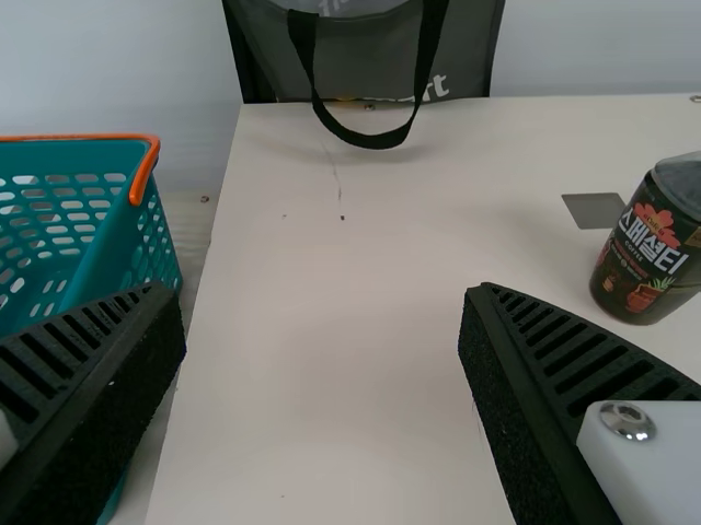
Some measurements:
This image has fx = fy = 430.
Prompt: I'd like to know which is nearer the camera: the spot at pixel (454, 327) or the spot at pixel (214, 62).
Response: The nearer one is the spot at pixel (454, 327).

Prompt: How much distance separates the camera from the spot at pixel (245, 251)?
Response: The depth is 39.8 centimetres.

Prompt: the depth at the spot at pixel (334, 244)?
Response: Approximately 40.4 centimetres.

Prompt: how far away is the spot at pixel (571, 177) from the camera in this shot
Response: 46.5 centimetres, roughly.

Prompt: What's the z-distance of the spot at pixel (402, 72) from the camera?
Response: Estimated at 46.5 centimetres.

